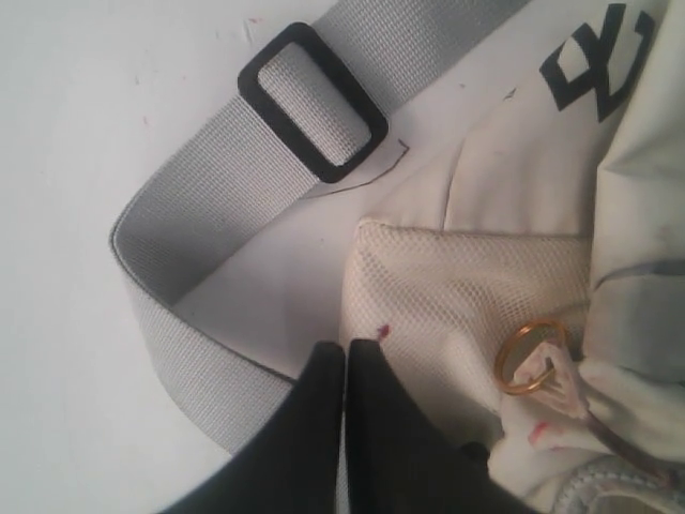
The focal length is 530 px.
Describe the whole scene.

A cream fabric item that looks like a bag lies on a white surface with a few small reddish marks. A grey woven strap with a black slider curves along its left side, and a gold-coloured ring rests on the fabric at the right. The dark tips of a gripper reach in from the bottom.

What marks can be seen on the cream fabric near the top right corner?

There are bold black printed marks that look like parts of letters.

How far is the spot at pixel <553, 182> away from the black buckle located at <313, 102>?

8.1 cm

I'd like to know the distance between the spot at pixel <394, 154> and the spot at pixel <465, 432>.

10.1 cm

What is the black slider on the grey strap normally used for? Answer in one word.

Adjusting

